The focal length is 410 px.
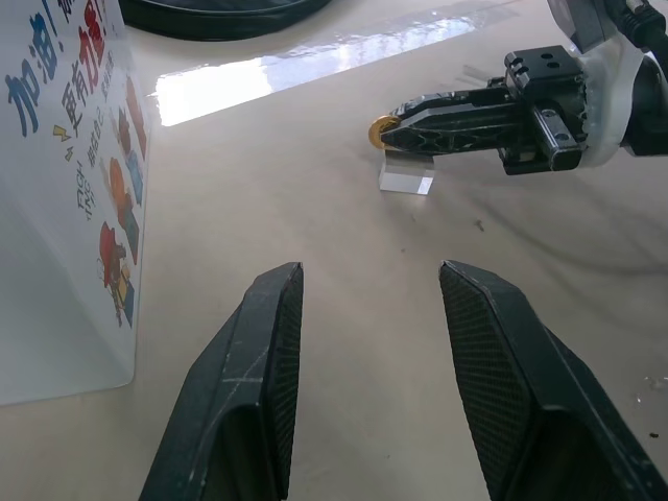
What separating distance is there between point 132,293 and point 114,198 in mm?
35

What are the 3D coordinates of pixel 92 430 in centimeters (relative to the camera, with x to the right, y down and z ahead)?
(-7.4, 5.5, 12.4)

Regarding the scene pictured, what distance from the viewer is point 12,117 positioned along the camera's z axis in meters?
0.09

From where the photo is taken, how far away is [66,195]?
0.347ft

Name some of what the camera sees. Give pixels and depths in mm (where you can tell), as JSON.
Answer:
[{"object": "small shiny gold coin", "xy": [379, 128], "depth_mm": 220}, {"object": "small clear plastic holder", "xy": [405, 177]}]

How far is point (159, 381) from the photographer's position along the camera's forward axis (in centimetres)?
13.6

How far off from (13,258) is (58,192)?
0.071ft

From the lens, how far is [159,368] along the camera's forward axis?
13.9cm

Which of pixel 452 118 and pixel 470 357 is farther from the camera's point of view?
pixel 452 118

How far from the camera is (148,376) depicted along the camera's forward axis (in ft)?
0.45

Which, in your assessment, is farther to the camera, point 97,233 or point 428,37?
point 428,37

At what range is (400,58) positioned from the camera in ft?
1.01

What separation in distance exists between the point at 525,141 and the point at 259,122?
146 mm

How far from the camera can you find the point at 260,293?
79 millimetres

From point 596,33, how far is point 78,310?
0.23m

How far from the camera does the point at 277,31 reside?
1.020 ft

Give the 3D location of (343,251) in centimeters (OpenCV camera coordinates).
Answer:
(0.4, -0.1, 18.7)

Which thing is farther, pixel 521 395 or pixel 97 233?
pixel 97 233
